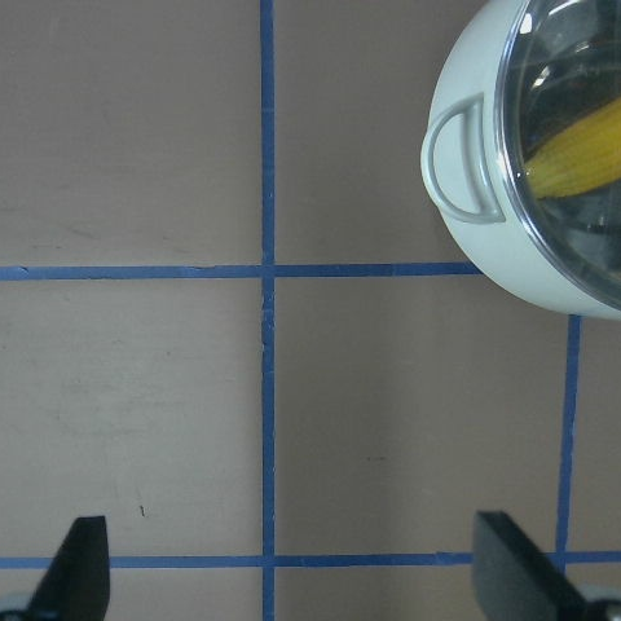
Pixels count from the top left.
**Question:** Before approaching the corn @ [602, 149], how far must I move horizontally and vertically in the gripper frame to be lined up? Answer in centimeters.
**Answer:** The in-plane displacement from the gripper axis to the corn @ [602, 149] amounts to 21.1 centimeters to the right and 13.5 centimeters up.

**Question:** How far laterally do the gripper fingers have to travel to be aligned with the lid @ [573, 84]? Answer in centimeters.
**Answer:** With respect to the gripper tips, the lateral displacement of the lid @ [573, 84] is 21.5 centimeters to the right.

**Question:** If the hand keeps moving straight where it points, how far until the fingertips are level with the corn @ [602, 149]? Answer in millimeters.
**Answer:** In the pointing direction, the distance still to close between the jaws and the corn @ [602, 149] is 220 millimeters.

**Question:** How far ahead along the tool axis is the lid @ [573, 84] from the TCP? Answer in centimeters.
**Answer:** Looking down the gripper's axis, the fingertips are behind the lid @ [573, 84] by 26.5 centimeters.

